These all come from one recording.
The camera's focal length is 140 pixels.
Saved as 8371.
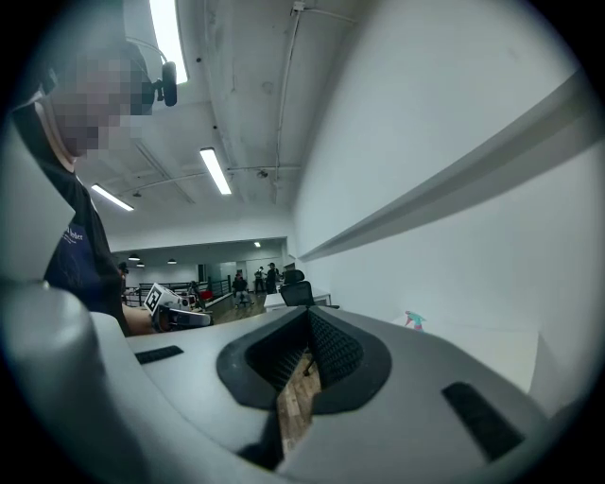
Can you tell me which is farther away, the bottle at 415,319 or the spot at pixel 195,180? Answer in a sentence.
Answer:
The spot at pixel 195,180 sits farther back.
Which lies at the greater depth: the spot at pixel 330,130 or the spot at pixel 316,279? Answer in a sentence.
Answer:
The spot at pixel 316,279 lies farther out.
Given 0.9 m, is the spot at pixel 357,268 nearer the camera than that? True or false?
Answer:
false
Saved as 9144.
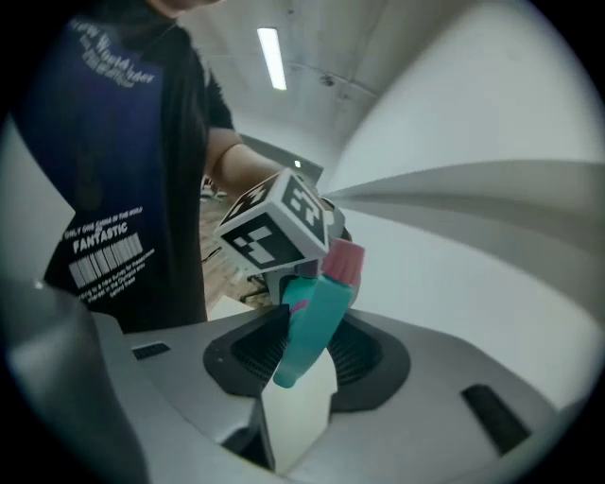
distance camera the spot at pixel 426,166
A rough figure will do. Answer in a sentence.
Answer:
That's 0.3 m.
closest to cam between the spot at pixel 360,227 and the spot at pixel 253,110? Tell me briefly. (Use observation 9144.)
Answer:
Should be the spot at pixel 360,227.
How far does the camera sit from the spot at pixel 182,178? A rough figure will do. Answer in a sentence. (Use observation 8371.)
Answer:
I'd estimate 2.0 m.
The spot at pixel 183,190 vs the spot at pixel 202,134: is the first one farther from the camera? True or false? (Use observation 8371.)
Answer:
true
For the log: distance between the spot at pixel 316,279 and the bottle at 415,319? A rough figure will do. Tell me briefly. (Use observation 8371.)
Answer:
Just about 2.2 m.
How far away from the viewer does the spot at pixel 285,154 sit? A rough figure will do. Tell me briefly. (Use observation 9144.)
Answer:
About 3.2 m.
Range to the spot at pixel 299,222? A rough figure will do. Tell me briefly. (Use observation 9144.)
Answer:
0.1 m from the camera.
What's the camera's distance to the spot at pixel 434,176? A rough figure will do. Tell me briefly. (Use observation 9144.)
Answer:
Maybe 0.3 m.
